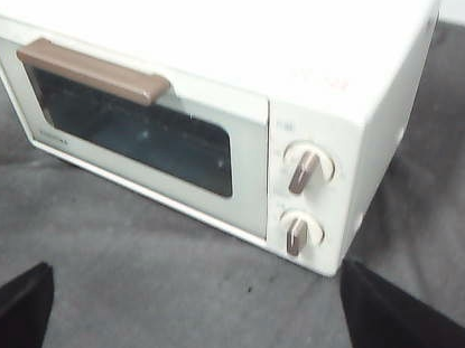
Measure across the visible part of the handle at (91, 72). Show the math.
True size ≈ 2.4 cm
Opposite edges: (88, 85), (96, 58)
Size in pixels = √((96 − 88)² + (85 − 58)²) = 28 px
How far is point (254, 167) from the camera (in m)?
0.39
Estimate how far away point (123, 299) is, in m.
0.46
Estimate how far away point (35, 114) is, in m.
0.56
